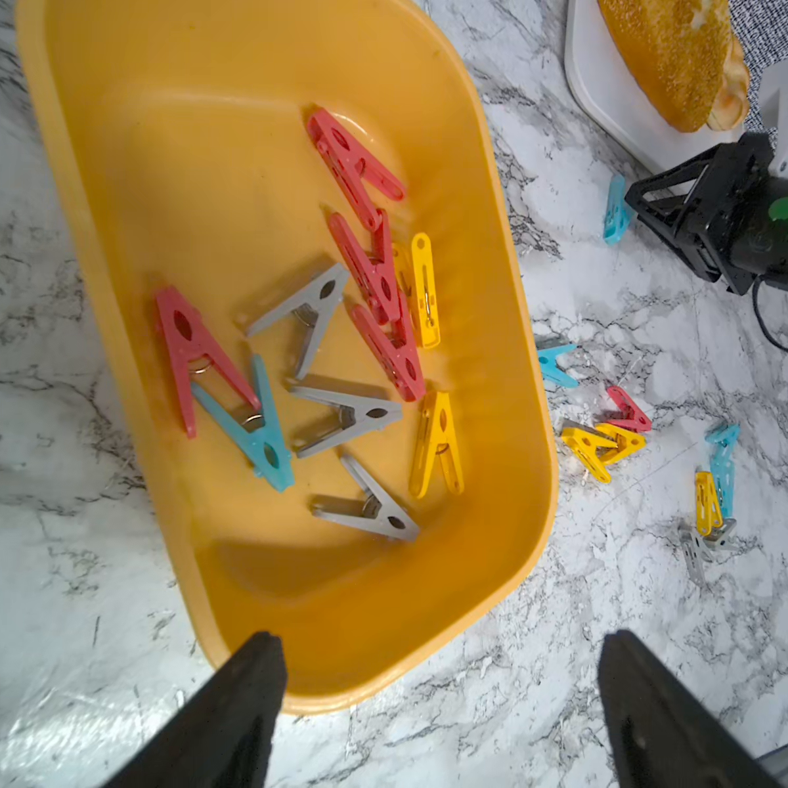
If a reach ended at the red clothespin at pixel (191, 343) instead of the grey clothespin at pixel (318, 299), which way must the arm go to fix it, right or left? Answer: Right
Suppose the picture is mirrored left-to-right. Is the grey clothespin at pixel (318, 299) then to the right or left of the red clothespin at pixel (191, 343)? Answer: Left
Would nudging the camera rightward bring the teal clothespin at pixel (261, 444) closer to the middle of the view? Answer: No
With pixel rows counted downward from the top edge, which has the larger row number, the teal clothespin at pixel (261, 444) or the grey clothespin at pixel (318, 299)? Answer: The teal clothespin
